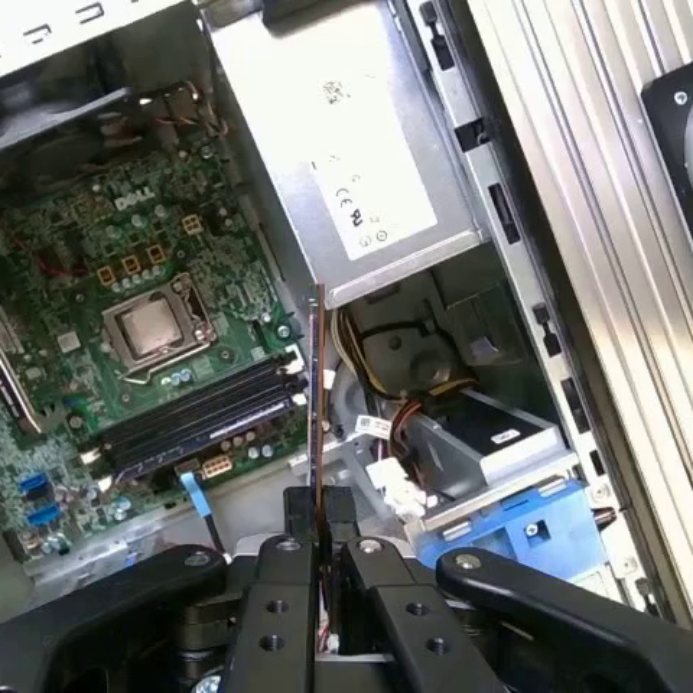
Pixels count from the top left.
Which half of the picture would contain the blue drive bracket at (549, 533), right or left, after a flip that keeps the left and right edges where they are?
Right
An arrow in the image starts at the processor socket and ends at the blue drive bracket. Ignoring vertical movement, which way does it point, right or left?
Right
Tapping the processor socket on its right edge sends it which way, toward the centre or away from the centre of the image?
Away from the centre
